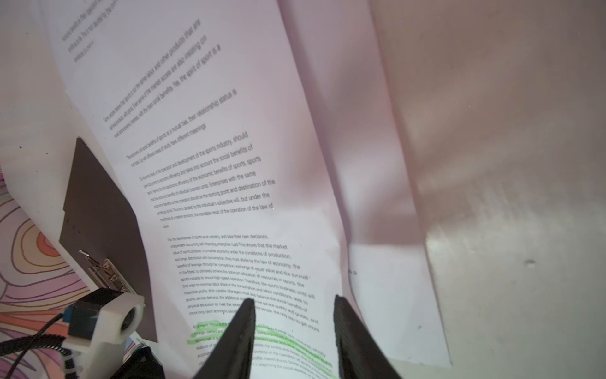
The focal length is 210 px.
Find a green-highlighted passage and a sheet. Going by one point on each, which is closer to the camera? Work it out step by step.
Green-highlighted passage: pixel (264, 332), depth ≈ 19.8 cm
Sheet: pixel (329, 28), depth ≈ 7.6 cm
Depths: 7.6 < 19.8
Closer to the camera: sheet
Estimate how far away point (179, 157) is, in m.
0.146
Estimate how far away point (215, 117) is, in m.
0.116
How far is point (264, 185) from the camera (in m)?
0.122
